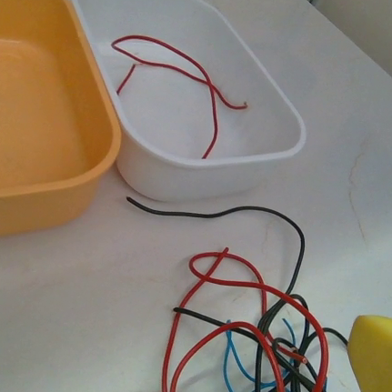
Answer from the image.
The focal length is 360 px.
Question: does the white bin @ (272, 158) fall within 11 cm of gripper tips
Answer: No.

